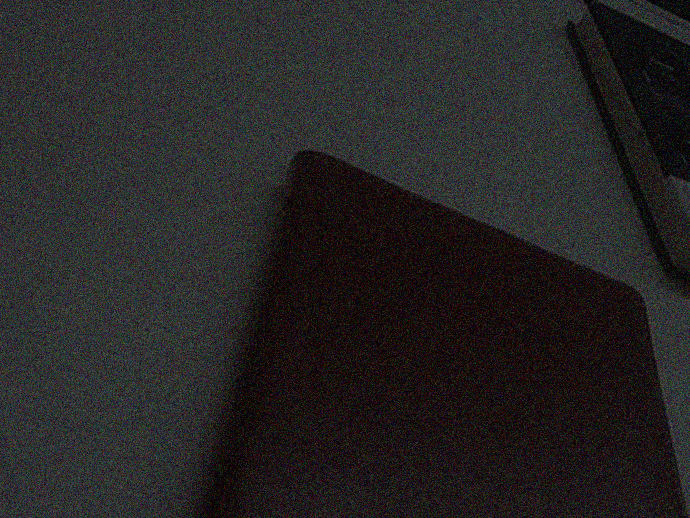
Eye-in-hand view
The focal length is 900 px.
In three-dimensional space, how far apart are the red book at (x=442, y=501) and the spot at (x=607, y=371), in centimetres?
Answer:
The real-world distance between the red book at (x=442, y=501) and the spot at (x=607, y=371) is approximately 10.2 centimetres.
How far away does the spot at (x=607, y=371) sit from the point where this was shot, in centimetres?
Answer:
The distance between the lens and the spot at (x=607, y=371) is 31.1 centimetres.
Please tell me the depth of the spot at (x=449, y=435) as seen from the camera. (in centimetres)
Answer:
The camera is separated from the spot at (x=449, y=435) by 25.8 centimetres.
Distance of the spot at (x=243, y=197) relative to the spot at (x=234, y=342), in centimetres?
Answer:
From the spot at (x=234, y=342) to the spot at (x=243, y=197) it is 7.1 centimetres.
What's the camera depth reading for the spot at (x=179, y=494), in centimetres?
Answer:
The image puts the spot at (x=179, y=494) at a depth of 23.5 centimetres.
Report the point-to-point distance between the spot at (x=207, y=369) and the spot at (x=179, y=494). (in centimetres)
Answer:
The vector from the spot at (x=207, y=369) to the spot at (x=179, y=494) has a length of 4.4 centimetres.
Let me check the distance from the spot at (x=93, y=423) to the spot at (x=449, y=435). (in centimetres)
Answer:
Straight-line distance, the spot at (x=93, y=423) to the spot at (x=449, y=435): 9.6 centimetres.
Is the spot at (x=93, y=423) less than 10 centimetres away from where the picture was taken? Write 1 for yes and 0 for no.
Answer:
0
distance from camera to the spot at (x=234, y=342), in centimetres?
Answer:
The camera is separated from the spot at (x=234, y=342) by 28.1 centimetres.
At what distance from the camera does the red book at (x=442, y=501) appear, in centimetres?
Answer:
The camera's distance to the red book at (x=442, y=501) comes out to 23.9 centimetres.
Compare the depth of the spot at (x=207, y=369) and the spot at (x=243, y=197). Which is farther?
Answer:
Looking at the spot at (x=207, y=369) and the spot at (x=243, y=197), the one further back is the spot at (x=243, y=197).
